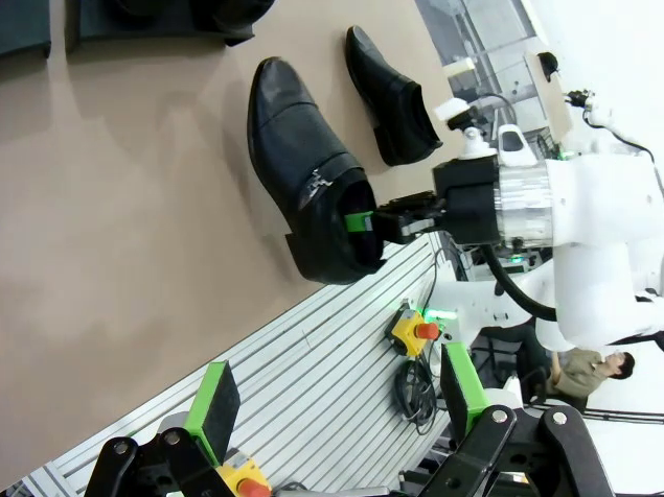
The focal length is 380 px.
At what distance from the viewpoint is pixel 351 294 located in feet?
2.510

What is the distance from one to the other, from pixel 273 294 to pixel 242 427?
0.844 feet

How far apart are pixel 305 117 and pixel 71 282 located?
29.8 cm

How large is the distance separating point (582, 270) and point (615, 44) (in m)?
4.011

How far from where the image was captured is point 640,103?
2740 mm

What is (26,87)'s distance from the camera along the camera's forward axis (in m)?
0.272

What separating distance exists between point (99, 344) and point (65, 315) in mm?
45

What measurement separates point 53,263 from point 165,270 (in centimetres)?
12.1

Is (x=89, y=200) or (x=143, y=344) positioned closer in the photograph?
(x=89, y=200)

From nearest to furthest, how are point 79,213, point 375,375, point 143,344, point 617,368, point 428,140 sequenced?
point 79,213 → point 143,344 → point 428,140 → point 375,375 → point 617,368

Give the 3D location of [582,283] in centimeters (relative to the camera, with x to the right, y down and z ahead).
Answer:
(25.8, 3.5, 33.2)

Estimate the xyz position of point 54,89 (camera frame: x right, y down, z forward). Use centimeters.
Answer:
(-28.6, -16.7, 29.5)

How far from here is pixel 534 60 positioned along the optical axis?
2.118 metres

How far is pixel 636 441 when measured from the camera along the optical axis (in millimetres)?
1871

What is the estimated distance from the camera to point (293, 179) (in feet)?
1.291

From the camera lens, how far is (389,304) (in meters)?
0.846

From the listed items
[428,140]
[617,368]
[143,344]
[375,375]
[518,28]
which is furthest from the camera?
[518,28]

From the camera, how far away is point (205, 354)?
0.397m

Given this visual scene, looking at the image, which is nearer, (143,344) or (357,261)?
(143,344)

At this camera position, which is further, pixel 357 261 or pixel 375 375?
pixel 375 375

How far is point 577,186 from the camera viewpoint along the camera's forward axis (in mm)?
291

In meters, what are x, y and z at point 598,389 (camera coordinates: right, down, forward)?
(2.191, 1.152, 2.430)

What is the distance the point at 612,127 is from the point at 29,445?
2.801 metres
